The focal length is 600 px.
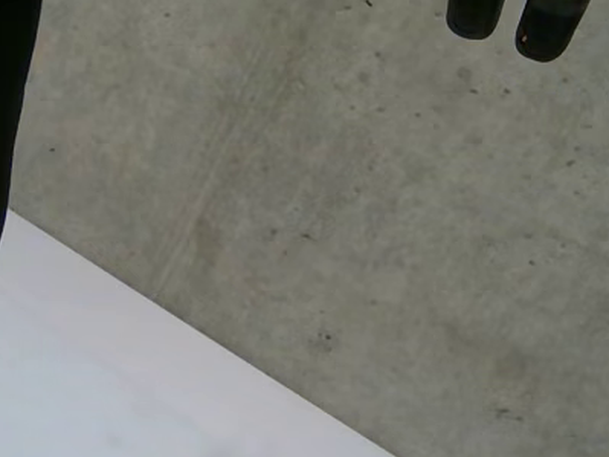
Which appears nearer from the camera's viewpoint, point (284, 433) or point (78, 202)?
point (284, 433)

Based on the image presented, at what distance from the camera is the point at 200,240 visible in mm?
717

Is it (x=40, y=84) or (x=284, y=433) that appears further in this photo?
(x=40, y=84)

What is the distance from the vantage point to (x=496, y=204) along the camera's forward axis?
63.3cm

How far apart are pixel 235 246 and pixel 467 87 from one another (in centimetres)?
31.2

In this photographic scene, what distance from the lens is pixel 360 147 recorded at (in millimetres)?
660

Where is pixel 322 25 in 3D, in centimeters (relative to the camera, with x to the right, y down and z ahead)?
(2.0, -22.3, 65.7)

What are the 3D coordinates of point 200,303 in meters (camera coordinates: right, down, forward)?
(-0.126, 0.090, 0.725)

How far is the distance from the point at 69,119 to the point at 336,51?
347mm

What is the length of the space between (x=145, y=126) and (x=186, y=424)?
1.183 ft

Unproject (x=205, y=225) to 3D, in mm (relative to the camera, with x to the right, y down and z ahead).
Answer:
(-118, -4, 713)

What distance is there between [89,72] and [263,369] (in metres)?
0.420

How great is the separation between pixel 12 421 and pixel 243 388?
10.34 inches

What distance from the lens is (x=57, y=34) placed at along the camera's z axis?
2.413 feet

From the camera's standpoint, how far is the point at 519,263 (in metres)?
0.634

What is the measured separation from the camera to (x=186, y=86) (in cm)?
70.2

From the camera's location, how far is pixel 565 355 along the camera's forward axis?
0.633 metres

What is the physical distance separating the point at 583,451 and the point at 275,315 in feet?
1.166

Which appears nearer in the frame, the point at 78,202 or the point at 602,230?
the point at 602,230

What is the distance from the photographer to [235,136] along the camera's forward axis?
27.30 inches

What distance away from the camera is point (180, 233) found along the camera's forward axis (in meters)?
0.722
